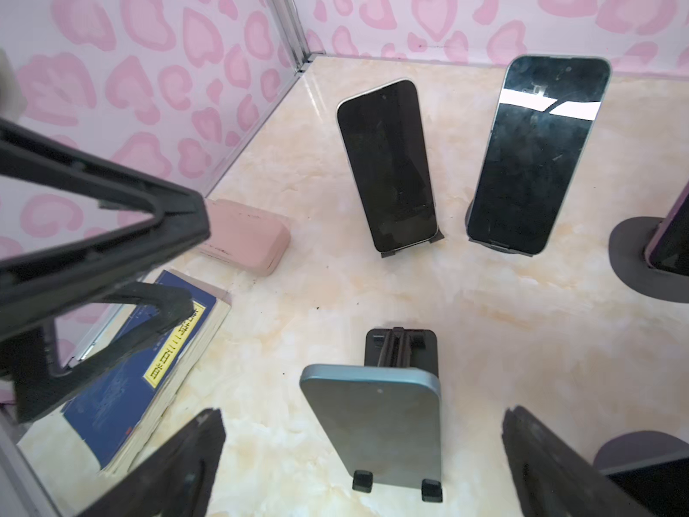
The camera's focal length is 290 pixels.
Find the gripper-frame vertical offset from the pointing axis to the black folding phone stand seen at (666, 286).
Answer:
down 4.7 cm
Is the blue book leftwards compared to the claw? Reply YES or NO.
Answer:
YES
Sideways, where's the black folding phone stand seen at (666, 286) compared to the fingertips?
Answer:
right 27.4 cm
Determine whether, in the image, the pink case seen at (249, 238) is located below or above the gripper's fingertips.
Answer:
above
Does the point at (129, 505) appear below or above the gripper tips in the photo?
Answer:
below
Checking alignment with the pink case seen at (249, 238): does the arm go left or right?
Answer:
left
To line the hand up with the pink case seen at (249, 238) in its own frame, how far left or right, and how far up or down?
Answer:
left 13.4 cm / down 5.2 cm
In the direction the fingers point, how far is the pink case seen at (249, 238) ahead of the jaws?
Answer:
27.2 cm
